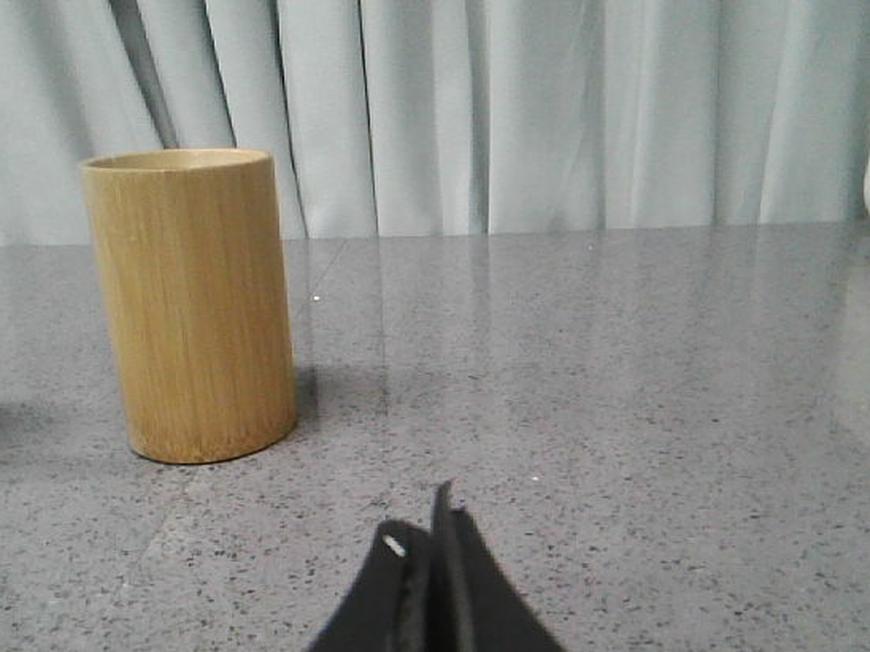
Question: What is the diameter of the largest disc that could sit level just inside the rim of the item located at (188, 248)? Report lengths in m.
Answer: 0.073 m

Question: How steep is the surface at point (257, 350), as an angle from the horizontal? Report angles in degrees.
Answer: 87 deg

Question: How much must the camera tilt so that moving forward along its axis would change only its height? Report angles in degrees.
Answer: 71 deg

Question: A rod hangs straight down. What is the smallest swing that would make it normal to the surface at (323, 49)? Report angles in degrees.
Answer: 88 deg

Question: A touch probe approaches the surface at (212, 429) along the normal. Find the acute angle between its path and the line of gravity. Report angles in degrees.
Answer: 89 deg

